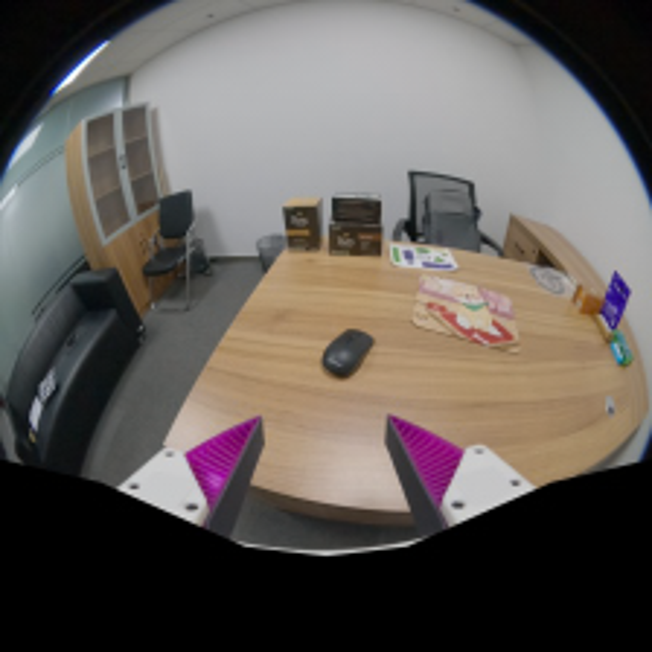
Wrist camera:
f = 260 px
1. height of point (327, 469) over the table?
~0.0 cm
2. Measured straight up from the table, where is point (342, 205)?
~14.7 cm
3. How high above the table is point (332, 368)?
~2.0 cm
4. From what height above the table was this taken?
~34.8 cm
